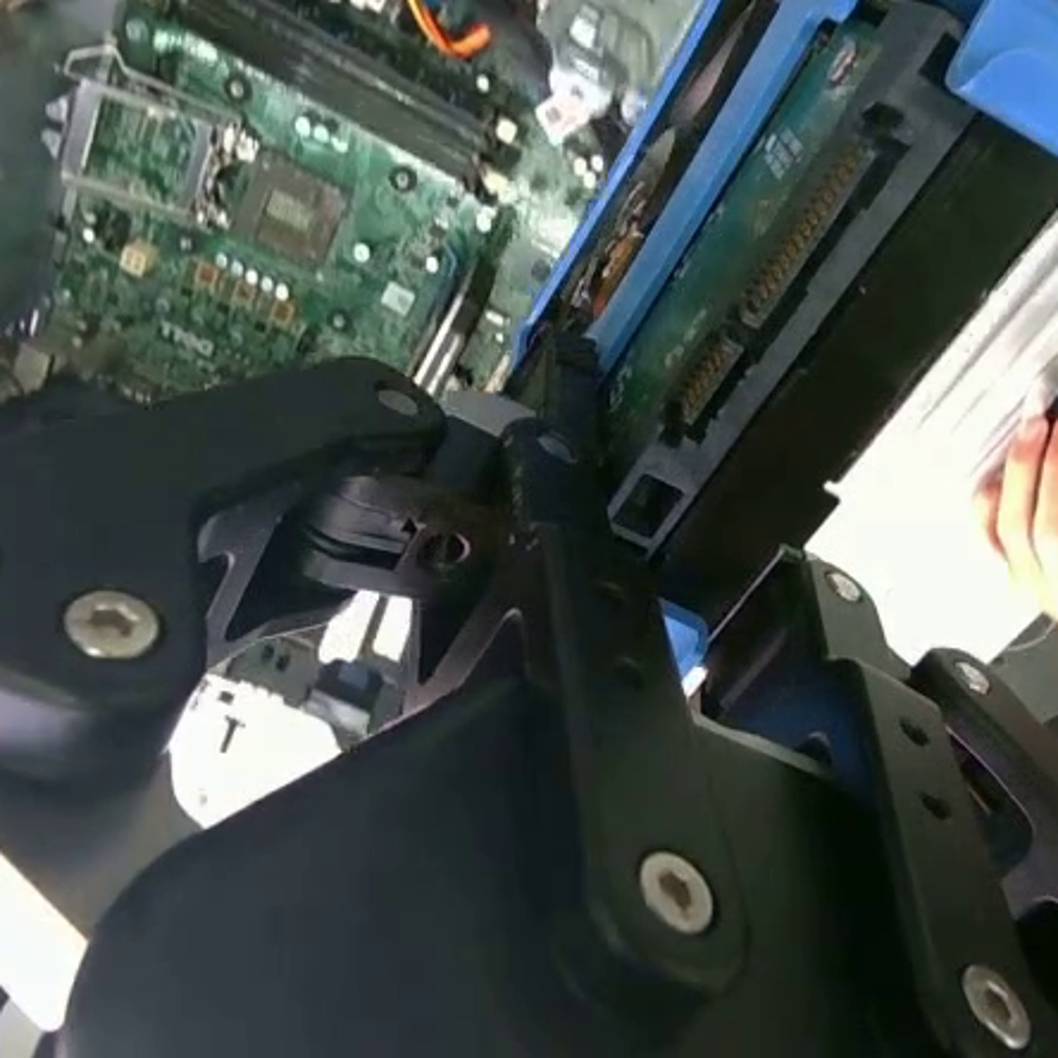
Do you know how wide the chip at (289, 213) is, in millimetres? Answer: 40mm
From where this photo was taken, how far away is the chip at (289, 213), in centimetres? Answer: 41.2cm
